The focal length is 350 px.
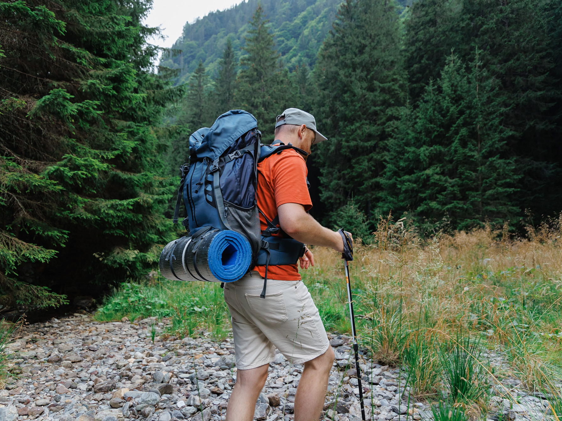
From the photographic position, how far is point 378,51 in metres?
23.4

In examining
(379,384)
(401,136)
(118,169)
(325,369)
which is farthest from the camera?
(401,136)

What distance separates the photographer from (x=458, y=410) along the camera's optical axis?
6.15 ft

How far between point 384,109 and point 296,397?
78.3 feet

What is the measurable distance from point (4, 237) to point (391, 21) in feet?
91.1

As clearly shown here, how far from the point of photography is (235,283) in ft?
5.83

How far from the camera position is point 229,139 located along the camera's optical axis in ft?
5.79

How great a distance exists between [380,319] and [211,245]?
2.25 metres

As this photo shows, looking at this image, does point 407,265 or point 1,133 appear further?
point 1,133

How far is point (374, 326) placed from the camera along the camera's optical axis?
3.28 metres

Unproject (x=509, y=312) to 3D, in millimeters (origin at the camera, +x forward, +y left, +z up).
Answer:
(3208, -2086, -932)

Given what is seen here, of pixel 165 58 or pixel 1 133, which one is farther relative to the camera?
pixel 165 58

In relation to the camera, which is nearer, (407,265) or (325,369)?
(325,369)

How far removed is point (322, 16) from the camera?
79808mm

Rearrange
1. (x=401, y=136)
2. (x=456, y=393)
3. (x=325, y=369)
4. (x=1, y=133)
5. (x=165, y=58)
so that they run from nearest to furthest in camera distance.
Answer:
1. (x=325, y=369)
2. (x=456, y=393)
3. (x=1, y=133)
4. (x=165, y=58)
5. (x=401, y=136)

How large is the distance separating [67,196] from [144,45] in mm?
5886

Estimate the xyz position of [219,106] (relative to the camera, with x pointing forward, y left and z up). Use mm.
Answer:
(35952, 6474, 10918)

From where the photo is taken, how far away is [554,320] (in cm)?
341

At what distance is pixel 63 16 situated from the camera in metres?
5.55

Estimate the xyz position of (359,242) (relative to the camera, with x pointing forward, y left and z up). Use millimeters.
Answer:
(6552, -1470, -598)

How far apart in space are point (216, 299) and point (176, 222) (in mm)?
3194

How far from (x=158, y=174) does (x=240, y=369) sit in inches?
341

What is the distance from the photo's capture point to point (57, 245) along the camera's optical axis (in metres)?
6.72
